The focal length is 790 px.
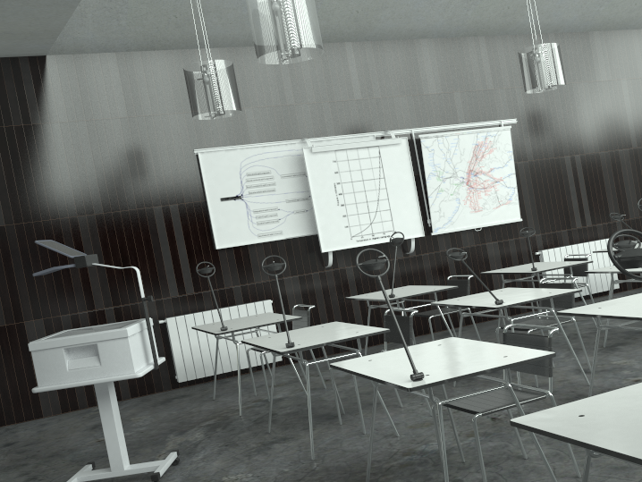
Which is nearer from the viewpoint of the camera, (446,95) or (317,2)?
(317,2)

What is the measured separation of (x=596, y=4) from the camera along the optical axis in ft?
29.8

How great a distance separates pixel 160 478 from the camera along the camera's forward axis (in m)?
4.73

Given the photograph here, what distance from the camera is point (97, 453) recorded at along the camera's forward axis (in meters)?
5.60

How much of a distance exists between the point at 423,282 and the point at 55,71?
4259 millimetres

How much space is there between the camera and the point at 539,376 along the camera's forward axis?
5750 mm

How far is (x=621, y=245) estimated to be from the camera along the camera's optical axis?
13.4 ft

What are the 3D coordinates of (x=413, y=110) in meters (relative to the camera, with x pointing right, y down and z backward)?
(1.03, -1.45, -8.76)

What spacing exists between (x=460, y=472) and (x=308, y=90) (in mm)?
5245

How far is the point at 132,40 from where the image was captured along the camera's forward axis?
24.8 feet

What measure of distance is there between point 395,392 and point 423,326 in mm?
3220

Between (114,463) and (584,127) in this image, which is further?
(584,127)

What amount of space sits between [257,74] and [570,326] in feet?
13.3

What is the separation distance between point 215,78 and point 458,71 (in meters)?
4.10

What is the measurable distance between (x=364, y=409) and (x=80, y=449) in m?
2.08

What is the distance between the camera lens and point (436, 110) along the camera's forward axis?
29.1 ft

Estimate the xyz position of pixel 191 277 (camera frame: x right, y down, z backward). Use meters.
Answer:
(-1.25, 0.36, -7.79)

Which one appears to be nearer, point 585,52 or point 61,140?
point 61,140

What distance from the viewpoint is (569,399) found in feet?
16.4

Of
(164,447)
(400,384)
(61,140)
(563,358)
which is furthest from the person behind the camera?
(61,140)

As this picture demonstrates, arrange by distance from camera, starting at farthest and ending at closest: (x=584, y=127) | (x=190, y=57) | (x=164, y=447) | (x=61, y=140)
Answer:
(x=584, y=127) > (x=190, y=57) > (x=61, y=140) > (x=164, y=447)

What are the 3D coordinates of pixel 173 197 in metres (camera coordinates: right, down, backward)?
(-1.42, -0.42, -7.77)

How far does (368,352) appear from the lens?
8061 mm
